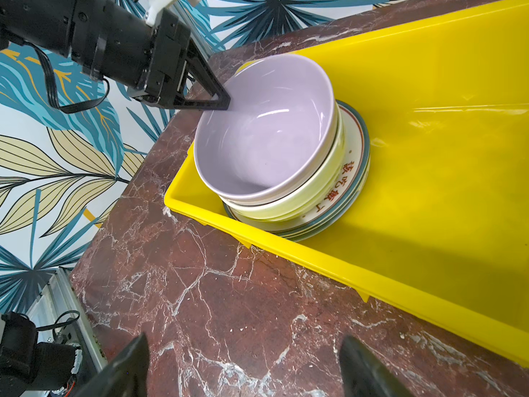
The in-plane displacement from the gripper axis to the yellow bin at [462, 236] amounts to 200 millimetres right and 31 millimetres down.
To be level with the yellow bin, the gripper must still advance 120 millimetres.
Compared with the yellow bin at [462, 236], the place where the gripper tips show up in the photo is lower.
